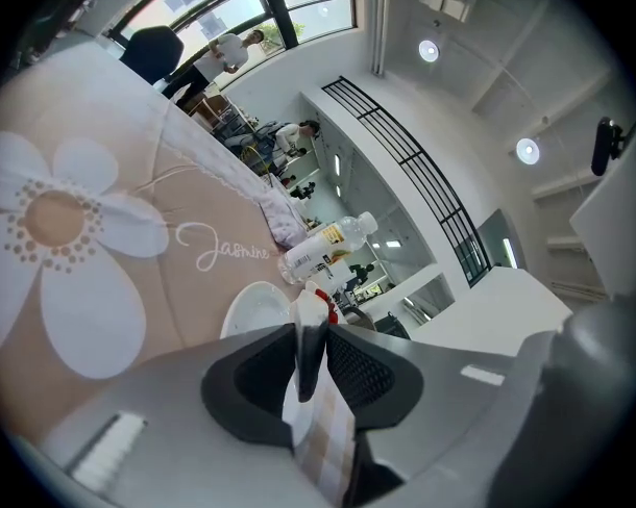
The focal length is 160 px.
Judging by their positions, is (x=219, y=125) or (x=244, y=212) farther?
(x=219, y=125)

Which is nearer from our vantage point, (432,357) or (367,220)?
(432,357)

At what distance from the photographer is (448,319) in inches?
92.21

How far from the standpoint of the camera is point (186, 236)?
121mm

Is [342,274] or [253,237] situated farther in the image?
[342,274]

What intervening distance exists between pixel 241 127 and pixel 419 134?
368.7 centimetres

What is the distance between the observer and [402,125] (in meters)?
2.719

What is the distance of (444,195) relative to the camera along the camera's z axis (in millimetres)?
2721

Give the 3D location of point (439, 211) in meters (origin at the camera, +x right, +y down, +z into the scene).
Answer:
(2.525, -0.856, 2.760)

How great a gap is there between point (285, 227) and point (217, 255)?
19.8cm

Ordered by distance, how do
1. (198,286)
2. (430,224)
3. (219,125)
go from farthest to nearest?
(430,224) → (219,125) → (198,286)

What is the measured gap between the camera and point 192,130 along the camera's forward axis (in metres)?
0.208

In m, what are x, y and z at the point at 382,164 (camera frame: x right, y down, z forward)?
(1.310, -1.795, 2.808)

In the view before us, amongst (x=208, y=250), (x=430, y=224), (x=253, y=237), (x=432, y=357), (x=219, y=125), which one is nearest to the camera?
(x=432, y=357)

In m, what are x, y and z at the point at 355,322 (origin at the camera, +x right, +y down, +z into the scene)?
(0.521, 0.959, 2.095)

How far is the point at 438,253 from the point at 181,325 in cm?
353.7

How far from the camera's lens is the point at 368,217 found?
0.882 feet

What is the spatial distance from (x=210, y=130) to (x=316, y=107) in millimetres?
2648

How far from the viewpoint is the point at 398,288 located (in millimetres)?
2774

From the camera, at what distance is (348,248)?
26.7 cm

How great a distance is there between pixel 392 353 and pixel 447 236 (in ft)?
12.275

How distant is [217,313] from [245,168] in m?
0.462

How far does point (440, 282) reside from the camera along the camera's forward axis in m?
2.793
